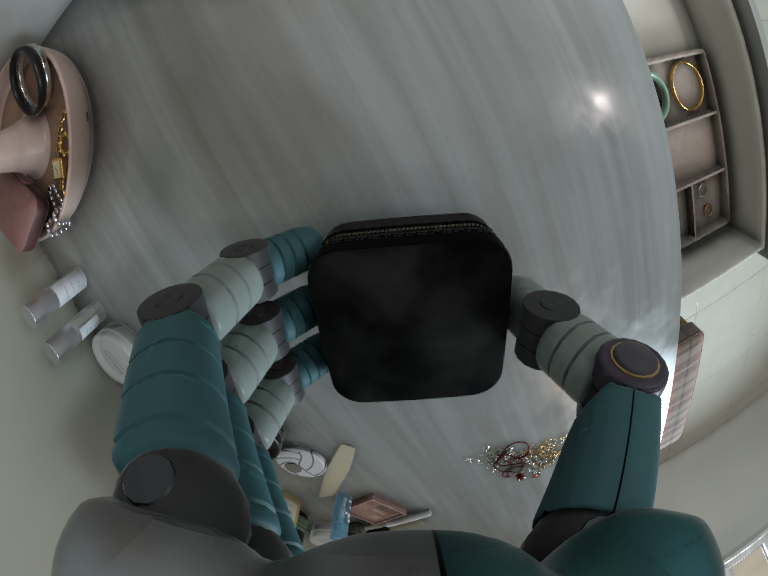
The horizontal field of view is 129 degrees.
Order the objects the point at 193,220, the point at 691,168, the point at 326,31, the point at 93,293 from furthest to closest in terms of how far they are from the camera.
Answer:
the point at 691,168 → the point at 93,293 → the point at 193,220 → the point at 326,31

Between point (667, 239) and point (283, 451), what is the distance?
0.445 m

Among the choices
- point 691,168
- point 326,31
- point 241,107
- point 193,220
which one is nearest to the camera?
point 326,31

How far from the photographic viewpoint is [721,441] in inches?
57.92

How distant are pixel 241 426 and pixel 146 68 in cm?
26.0

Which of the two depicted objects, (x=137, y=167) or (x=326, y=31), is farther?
(x=137, y=167)

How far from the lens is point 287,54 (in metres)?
0.179

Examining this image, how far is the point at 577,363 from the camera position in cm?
12.7

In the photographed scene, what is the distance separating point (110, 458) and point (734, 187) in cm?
85.9

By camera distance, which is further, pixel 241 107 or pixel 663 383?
pixel 241 107

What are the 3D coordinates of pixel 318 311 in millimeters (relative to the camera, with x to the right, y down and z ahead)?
(-33, 12, 169)

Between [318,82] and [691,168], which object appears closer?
[318,82]

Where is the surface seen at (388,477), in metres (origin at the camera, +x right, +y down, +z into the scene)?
(0.006, 0.233, 0.377)

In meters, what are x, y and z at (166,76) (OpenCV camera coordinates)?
(-0.160, -0.155, 0.181)

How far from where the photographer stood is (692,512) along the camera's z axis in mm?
1256

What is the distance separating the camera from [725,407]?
1.446m

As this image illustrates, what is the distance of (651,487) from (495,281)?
11.3 cm

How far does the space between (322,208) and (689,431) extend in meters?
2.720

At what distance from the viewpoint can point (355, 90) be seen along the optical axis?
0.191m

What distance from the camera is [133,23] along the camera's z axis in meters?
0.157

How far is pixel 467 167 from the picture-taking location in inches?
8.31

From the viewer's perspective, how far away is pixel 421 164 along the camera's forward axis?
21.2 cm

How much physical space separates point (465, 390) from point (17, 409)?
0.398 meters
